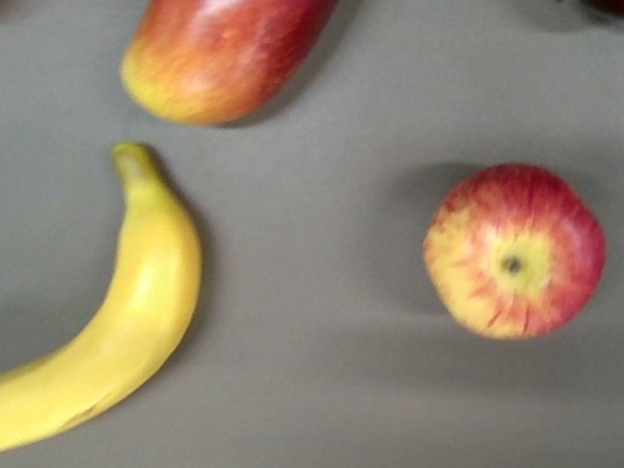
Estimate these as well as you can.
**Looking at the apple seen at (515, 246), how wide is it in millimeters?**
About 69 mm.

**Which of the apple seen at (515, 246) or the banana seen at (65, 387) is the shorter distance from the camera?**
The apple.

